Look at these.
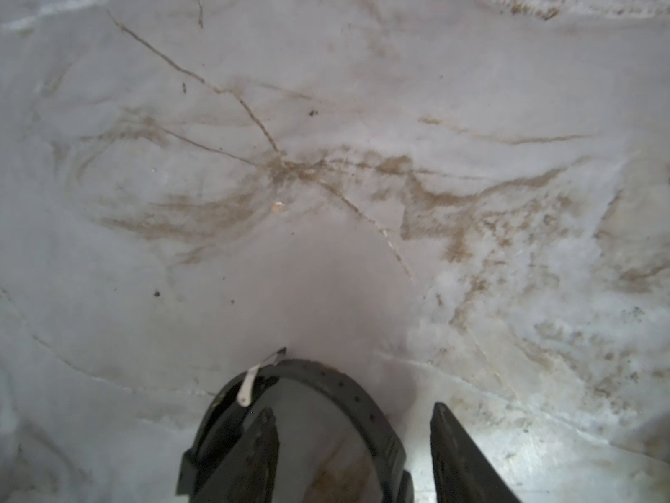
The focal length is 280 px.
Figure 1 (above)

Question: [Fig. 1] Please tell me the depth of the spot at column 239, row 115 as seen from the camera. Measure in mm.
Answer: That's 122 millimetres.

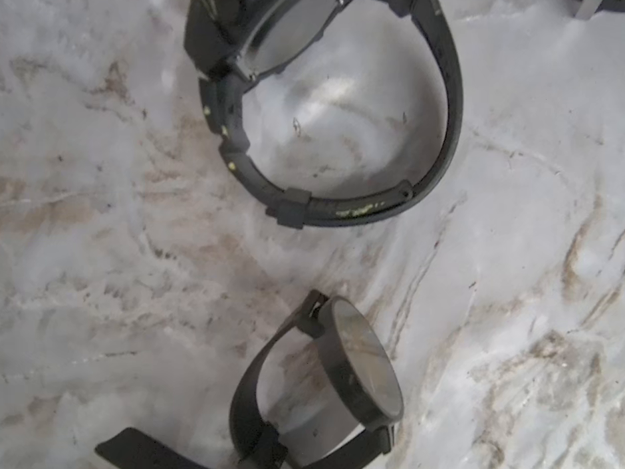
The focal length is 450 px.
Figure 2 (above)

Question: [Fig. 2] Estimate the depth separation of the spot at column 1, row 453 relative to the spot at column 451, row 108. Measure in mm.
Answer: Just about 38 millimetres.

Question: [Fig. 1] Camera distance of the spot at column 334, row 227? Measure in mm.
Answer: That's 113 millimetres.

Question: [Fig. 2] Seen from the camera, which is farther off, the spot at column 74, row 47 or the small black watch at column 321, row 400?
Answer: The farther one is the spot at column 74, row 47.

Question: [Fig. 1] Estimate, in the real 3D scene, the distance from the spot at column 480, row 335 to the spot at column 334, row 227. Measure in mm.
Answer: It comes to 67 millimetres.

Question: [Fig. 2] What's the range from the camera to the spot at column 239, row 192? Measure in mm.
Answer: The camera is 168 millimetres from the spot at column 239, row 192.

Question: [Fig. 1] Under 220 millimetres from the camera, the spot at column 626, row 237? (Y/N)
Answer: Y.

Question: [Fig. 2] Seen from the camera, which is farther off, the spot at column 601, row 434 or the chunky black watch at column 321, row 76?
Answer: The more distant is the chunky black watch at column 321, row 76.

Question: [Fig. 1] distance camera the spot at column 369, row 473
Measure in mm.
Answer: I'd say 105 millimetres.

